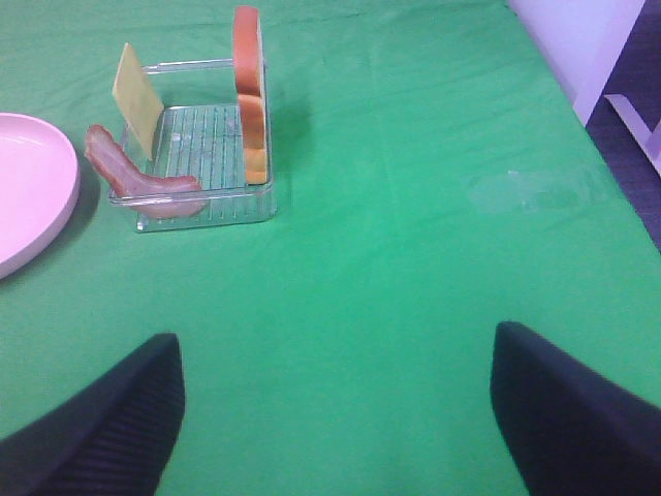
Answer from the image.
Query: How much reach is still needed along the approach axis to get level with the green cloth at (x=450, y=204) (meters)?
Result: ~0.344 meters
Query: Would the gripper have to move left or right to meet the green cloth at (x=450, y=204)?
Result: right
